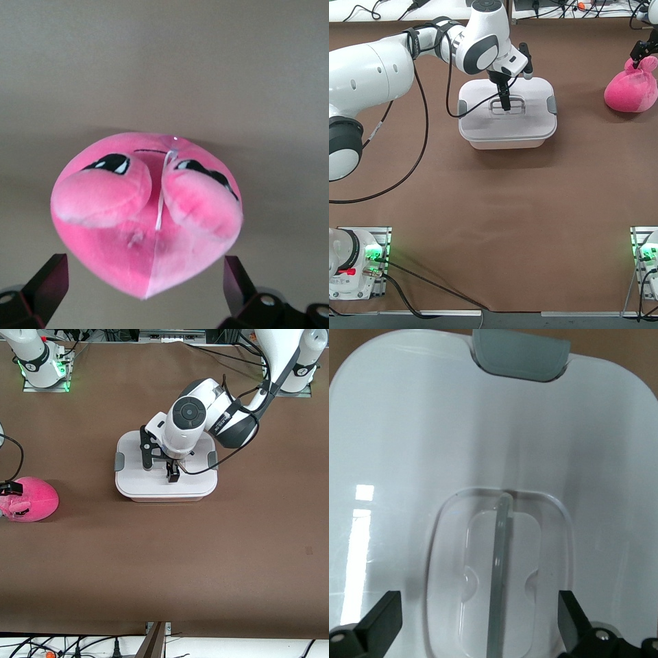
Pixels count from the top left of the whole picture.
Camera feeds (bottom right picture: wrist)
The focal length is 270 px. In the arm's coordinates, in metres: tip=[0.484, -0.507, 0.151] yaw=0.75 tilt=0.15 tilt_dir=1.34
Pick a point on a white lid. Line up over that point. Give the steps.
White lid: at (399, 466)
Going straight down, the gripper lands at: (478, 586)
Offset right in the image ≈ -0.051 m
Offset up in the image ≈ 0.083 m
Image right, in the arm's axes = (cos(yaw), sin(yaw)) = (cos(0.75), sin(0.75)) = (0.732, 0.682)
Image up, in the arm's axes = (-sin(yaw), cos(yaw)) = (-0.682, 0.732)
Move = offset right * image right + offset up * image up = -0.051 * (0.732, 0.682) + 0.083 * (-0.682, 0.732) = (-0.094, 0.026) m
New position = tip + move = (0.484, -0.507) + (-0.094, 0.026) = (0.390, -0.481) m
Distance to move = sqrt((-0.094)^2 + 0.026^2) = 0.098 m
Lined up before the move (within 0.02 m)? 0.098 >= 0.02, so no
